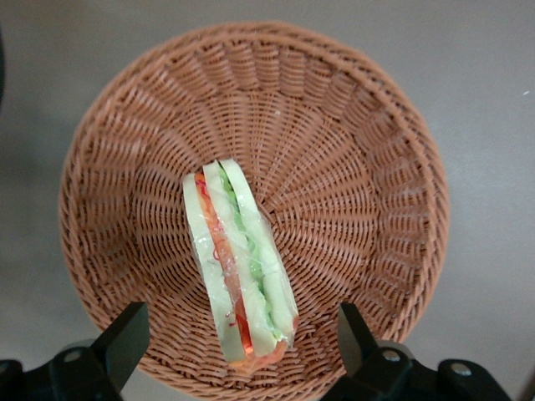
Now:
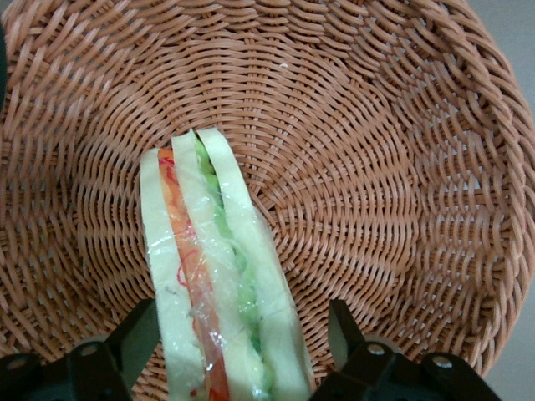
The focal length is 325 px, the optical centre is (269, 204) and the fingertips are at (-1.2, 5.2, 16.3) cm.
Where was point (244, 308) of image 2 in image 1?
[253, 270]
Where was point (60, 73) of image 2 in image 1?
[129, 126]
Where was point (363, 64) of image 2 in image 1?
[331, 111]
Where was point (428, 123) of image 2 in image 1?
[377, 150]
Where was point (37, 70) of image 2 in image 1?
[116, 126]
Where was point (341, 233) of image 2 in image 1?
[321, 228]
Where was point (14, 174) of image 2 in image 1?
[99, 193]
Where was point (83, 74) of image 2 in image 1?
[142, 125]
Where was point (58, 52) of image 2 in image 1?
[129, 114]
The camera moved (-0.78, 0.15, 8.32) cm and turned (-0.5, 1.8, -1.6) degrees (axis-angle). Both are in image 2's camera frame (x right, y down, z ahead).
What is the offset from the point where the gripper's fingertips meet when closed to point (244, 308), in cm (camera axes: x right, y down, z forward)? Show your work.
In image 1: (253, 270)
Lens distortion: small
Without the rotation = (253, 270) rotated by (0.5, -1.8, 1.6) degrees = (241, 267)
Parallax in y = 267 - 308 = -41 px
Pixels from centre = 267 - 204 = 63 px
Depth = (focal length · move down - pixels from centre · move ahead) / parallax = (325 · 0.15 - 63 · 8.32) / (-41) = (48.75 - 524.16) / (-41) = -475.41 / (-41) = 11.6 cm
Right of the camera = (x - centre x) · depth / focal length = (244 - 269) · 11.6 / 325 = -0.9 cm
Down from the camera = (y - centre y) · depth / focal length = (308 - 204) · 11.6 / 325 = 3.7 cm
Offset = (right, down, depth) - fingertips = (-0.9, 3.7, 11.6) - (-1.2, 5.2, 16.3) = (0.3, -1.5, -4.7) cm
Is that point where the fingertips would close? no
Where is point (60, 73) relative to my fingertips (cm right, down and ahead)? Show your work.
In image 1: (129, 126)
Lens distortion: small
Without the rotation = (129, 126) rotated by (0.5, -1.8, 1.6) degrees = (119, 118)
Parallax in x = 119 - 60 = 59 px
Pixels from centre = 119 - 269 = -150 px
Depth = (focal length · move right - pixels from centre · move ahead) / parallax = (325 · (-0.78) - (-150) · 8.32) / 59 = (-253.5 - (-1248)) / 59 = 994.5 / 59 = 16.9 cm
Right of the camera ≈ -11.0 cm
Down from the camera ≈ -6.9 cm
Offset = (right, down, depth) - fingertips = (-11.0, -6.9, 16.9) - (-1.2, 5.2, 16.3) = (-9.8, -12.1, 0.6) cm
Is that point where the fingertips would close? no
